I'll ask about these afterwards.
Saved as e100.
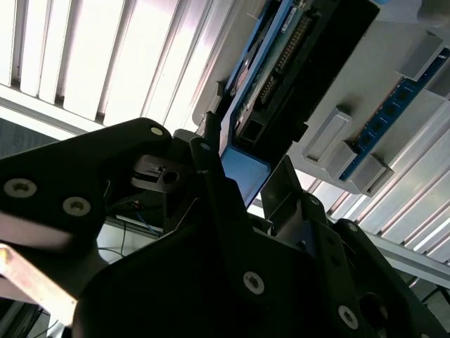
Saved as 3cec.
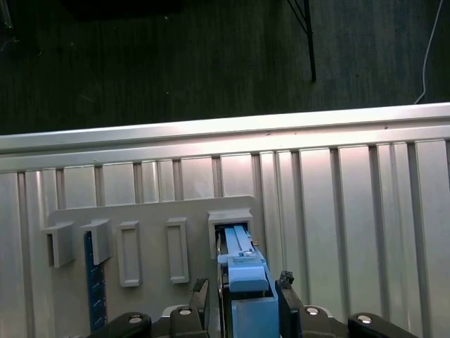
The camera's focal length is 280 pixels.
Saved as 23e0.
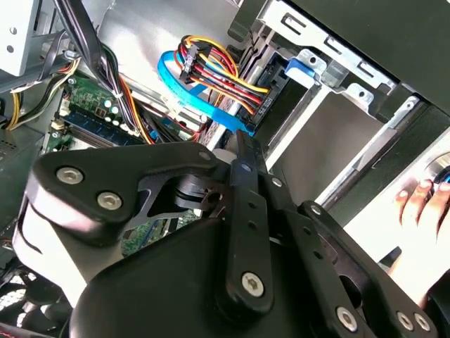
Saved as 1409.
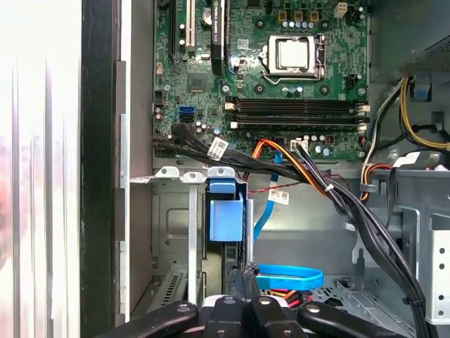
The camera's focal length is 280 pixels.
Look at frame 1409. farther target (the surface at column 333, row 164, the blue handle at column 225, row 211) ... The surface at column 333, row 164
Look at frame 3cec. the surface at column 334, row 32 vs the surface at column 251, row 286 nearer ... The surface at column 251, row 286
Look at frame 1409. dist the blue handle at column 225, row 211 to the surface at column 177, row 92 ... 18.7 centimeters
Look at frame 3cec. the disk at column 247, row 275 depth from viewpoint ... 11.9 centimeters
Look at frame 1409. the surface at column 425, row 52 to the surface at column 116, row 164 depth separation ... 8.2 centimeters
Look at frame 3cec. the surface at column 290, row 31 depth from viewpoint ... 111.3 centimeters
